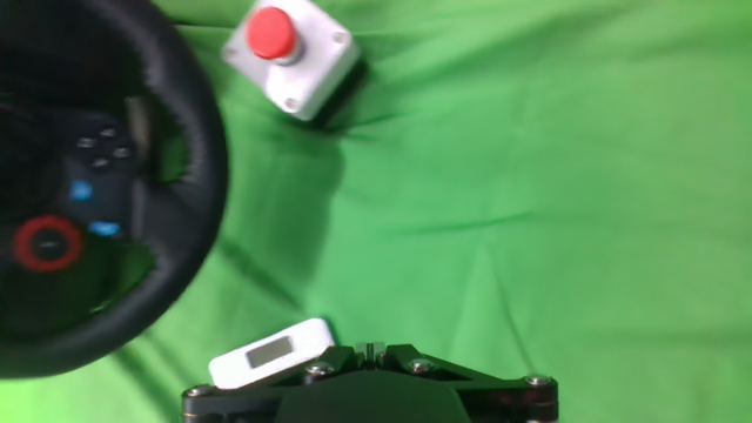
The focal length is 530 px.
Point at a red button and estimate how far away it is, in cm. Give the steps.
Location: (270, 31)
Endpoints: (247, 41), (292, 26)
Span in the image = √((292 - 247)² + (41 - 26)²) = 47 px
Actual span ≈ 3.3 cm
Distance from the camera = focal length · actual span / span in the image = 530 · 3.3 / 47 = 37.2 cm
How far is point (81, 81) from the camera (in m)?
0.382
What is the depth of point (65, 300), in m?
0.390
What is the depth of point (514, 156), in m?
0.414
